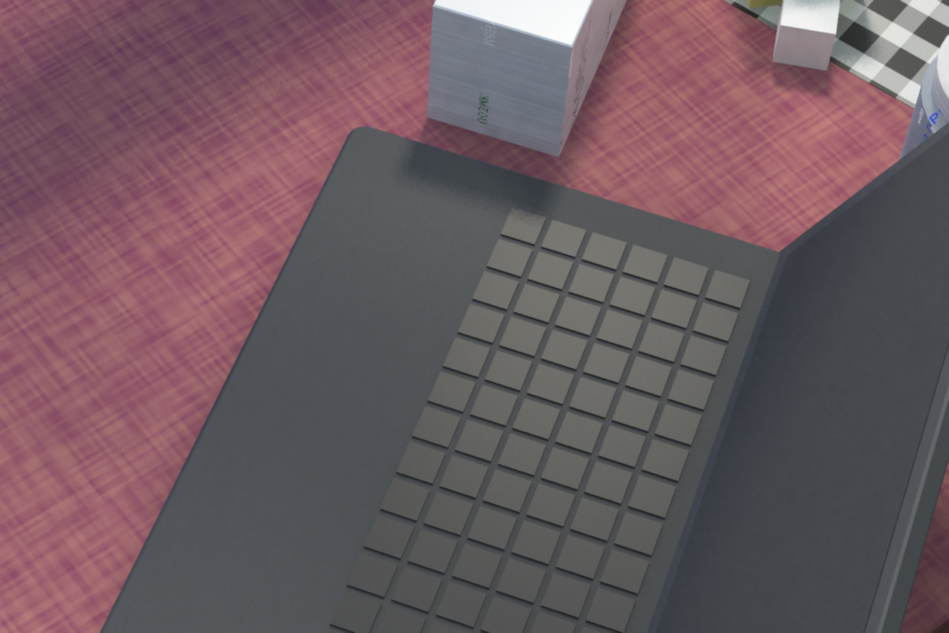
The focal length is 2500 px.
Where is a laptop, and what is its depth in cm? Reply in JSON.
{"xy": [566, 416], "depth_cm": 105.6}
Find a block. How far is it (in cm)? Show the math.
Location: (806, 32)
Edges: (778, 27), (835, 35)
Size in pixels = sqrt((835 - 778)^2 + (35 - 27)^2) = 58 px
Real size: about 2.7 cm
Depth = focal length * real size / size in pixels = 2500 * 2.7 / 58 = 116.4 cm
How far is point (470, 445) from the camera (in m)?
1.046
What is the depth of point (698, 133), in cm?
116.7
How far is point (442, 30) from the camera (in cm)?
111.1
